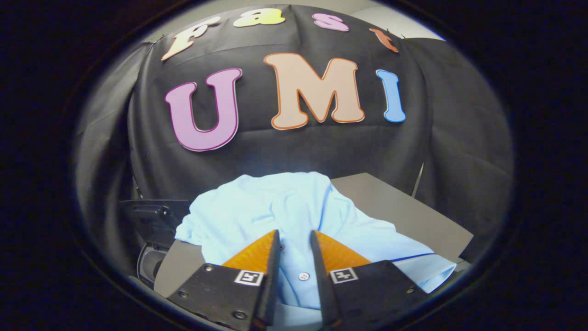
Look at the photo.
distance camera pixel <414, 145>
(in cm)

57.1 cm

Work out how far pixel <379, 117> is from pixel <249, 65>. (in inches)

20.0 in

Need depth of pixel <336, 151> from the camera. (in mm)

502 mm

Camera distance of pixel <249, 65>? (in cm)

33.8 cm

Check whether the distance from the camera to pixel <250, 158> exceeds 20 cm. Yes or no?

yes

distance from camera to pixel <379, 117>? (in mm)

488 mm

